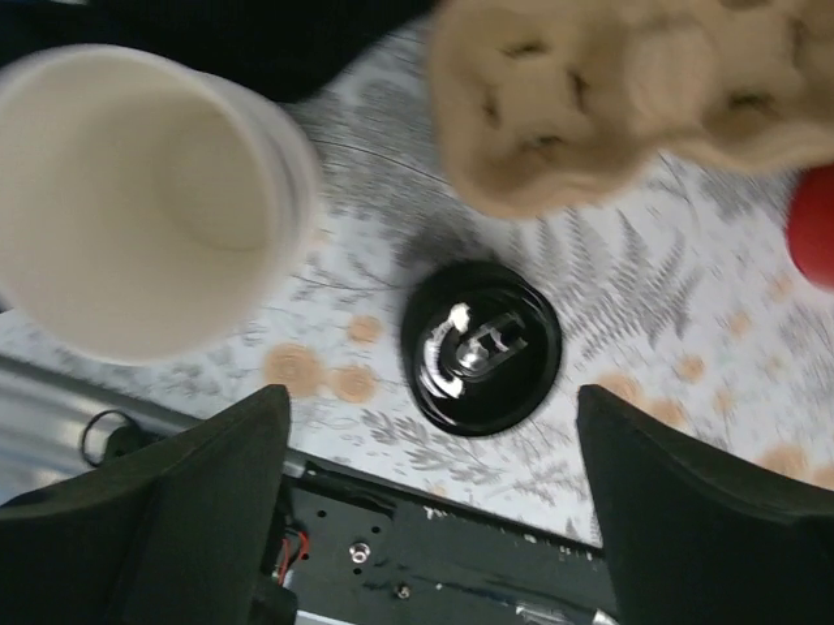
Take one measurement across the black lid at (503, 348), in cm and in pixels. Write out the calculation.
Real size ≈ 9.0 cm
Opposite edges: (402, 348), (562, 348)
Size in the image = 562 - 402 = 160 px
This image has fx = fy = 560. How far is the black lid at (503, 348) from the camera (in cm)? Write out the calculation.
Depth = focal length × real size / size in the image = 560 × 9.0 / 160 = 31.5 cm
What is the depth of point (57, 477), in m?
0.38
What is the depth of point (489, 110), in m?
0.28
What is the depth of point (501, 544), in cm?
41.9
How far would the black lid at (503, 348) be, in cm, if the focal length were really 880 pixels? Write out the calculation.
Depth = focal length × real size / size in the image = 880 × 9.0 / 160 = 49.5 cm
